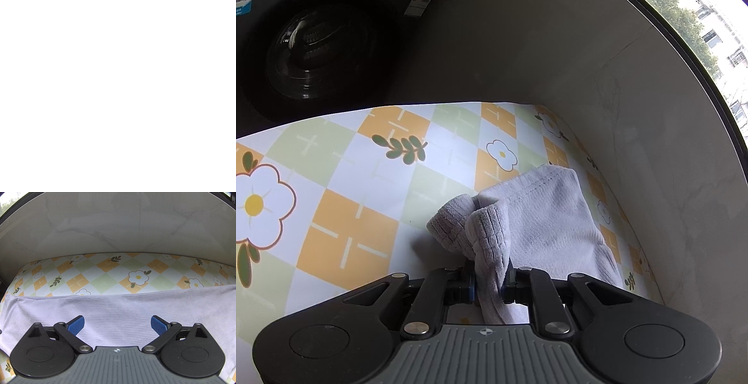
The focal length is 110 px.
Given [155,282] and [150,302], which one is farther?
[155,282]

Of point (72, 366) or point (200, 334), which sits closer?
point (72, 366)

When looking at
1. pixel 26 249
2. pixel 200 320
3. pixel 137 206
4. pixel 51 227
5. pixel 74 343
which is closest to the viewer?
pixel 74 343

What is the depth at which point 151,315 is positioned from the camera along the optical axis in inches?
7.91

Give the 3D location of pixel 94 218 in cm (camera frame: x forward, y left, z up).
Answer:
(27.1, 6.4, 20.8)

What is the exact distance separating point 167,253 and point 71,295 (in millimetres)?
335

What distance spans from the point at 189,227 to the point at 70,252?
1.391 feet

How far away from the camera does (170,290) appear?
0.230 m

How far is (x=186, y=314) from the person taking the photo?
19.4 cm

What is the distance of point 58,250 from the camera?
368 millimetres

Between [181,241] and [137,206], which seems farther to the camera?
[181,241]

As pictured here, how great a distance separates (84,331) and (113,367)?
0.519ft

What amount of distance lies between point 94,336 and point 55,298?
0.140 metres

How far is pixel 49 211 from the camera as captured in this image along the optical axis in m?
0.238

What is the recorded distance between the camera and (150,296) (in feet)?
0.745

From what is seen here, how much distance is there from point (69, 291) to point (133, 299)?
0.170 m

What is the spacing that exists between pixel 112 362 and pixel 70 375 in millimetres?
22

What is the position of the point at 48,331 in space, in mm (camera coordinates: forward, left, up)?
(77, 59, -36)

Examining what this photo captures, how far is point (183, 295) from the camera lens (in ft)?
0.711

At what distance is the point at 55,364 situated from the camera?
3.9 centimetres

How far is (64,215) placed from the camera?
0.846ft

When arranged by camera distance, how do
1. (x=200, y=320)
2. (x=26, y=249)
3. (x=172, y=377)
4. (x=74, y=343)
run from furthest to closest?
(x=26, y=249) > (x=200, y=320) > (x=74, y=343) > (x=172, y=377)

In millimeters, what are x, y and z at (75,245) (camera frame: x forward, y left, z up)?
(352, 146, 157)
